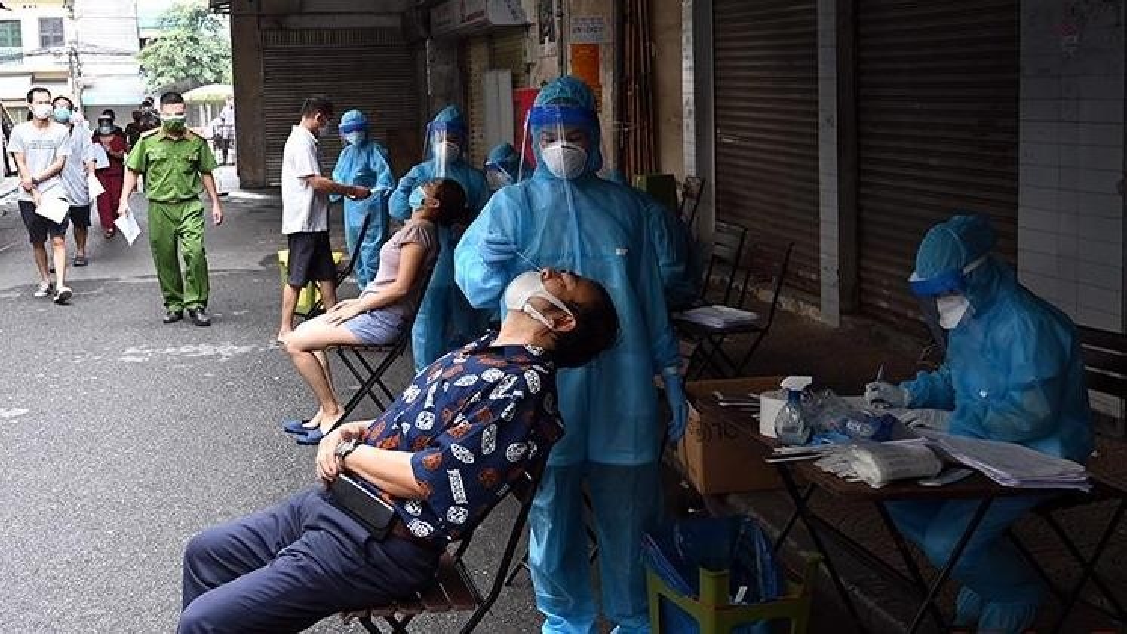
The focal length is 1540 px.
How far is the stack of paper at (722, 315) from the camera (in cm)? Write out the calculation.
Edge pixels: (680, 313), (756, 320)
Actual size ≈ 35.0 cm
Size in the image = √((756 − 680)² + (320 − 313)²) = 76 px
Distance from the camera = focal length × actual size / size in the image = 1540 × 35.0 / 76 = 709.2 cm
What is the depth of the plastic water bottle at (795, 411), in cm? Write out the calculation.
Edge pixels: (793, 375), (793, 445)
Actual size ≈ 19.2 cm
Size in the image = 445 − 375 = 70 px
Distance from the camera = focal length × actual size / size in the image = 1540 × 19.2 / 70 = 422.4 cm
